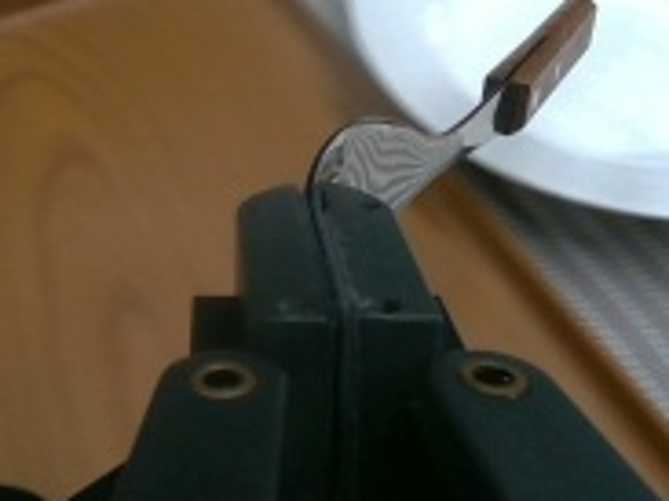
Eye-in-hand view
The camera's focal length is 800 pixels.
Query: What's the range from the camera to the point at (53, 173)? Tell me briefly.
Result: 28.9 cm.
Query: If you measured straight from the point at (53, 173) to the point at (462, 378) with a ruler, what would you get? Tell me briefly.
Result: Roughly 24.8 cm in a straight line.
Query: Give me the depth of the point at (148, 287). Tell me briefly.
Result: 26.3 cm from the camera.
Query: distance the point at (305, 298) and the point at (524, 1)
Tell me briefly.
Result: That's roughly 30.1 cm.
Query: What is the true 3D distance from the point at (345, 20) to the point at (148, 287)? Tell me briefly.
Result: Around 16.5 cm.
